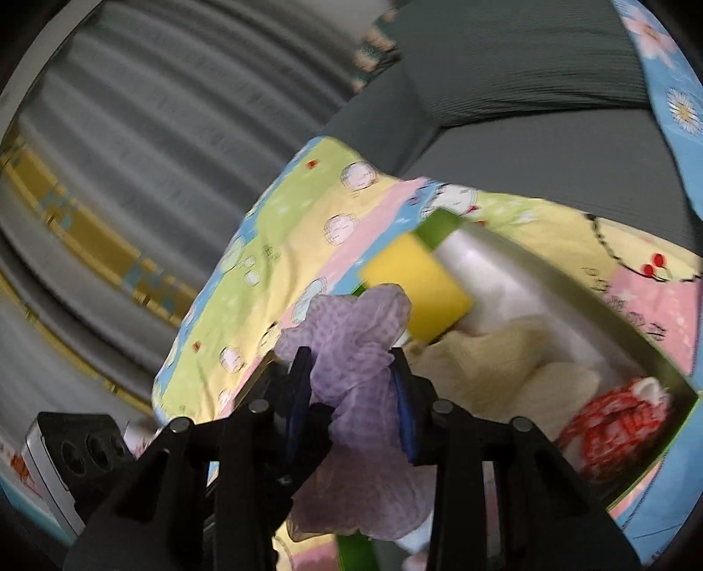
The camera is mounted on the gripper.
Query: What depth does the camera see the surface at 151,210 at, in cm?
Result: Looks like 83.8 centimetres.
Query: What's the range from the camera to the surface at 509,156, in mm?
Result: Depth: 338 millimetres.
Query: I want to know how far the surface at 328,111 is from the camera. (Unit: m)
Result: It's 0.996 metres away.
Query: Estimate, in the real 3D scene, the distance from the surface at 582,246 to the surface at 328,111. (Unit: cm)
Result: Somewhere around 114.2 centimetres.
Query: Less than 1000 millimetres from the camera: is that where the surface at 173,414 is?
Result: yes
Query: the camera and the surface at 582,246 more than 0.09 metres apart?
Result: yes
